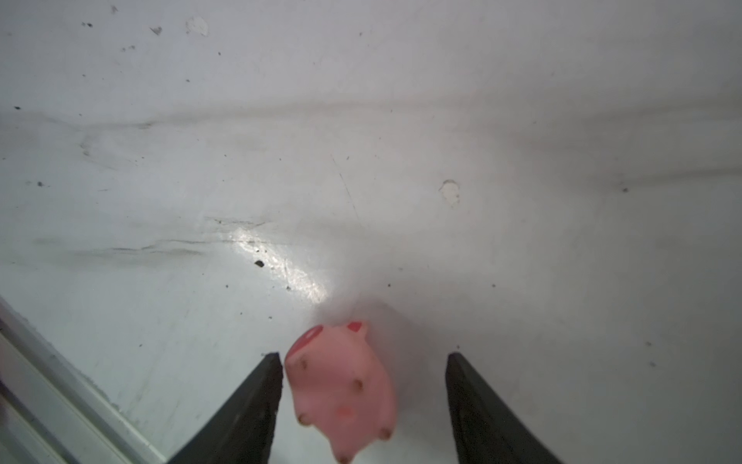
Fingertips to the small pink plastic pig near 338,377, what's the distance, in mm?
I estimate 14 millimetres.

